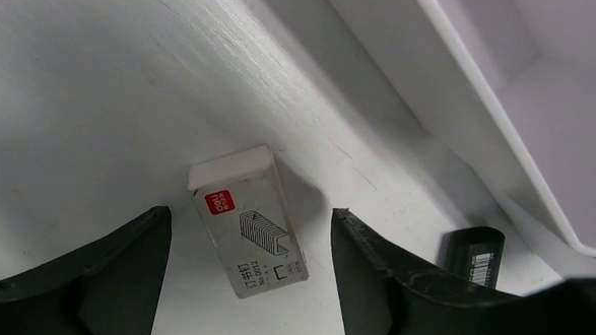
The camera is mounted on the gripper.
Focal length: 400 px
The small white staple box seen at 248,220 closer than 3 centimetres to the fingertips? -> yep
